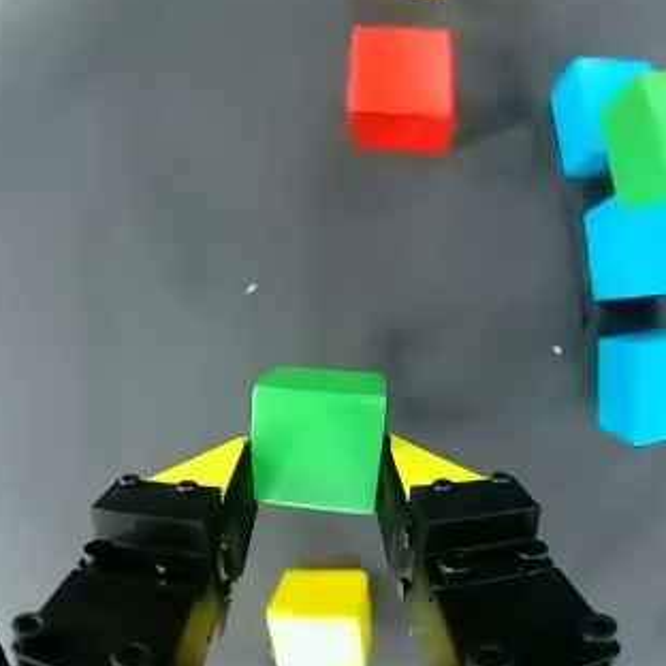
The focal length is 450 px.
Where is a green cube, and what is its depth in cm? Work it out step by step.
Location: (314, 417)
Edge pixels: (252, 435), (380, 444)
Size in pixels = sqrt((380 - 252)^2 + (444 - 435)^2) = 128 px
Physical size ≈ 2.9 cm
Distance = focal length * physical size / size in pixels = 450 * 2.9 / 128 = 10.2 cm
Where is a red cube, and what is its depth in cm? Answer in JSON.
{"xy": [400, 90], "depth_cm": 11.8}
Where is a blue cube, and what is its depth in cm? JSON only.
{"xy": [656, 370], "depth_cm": 10.0}
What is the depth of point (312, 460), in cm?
9.8
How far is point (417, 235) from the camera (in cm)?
14.3
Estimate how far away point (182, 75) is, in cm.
16.1
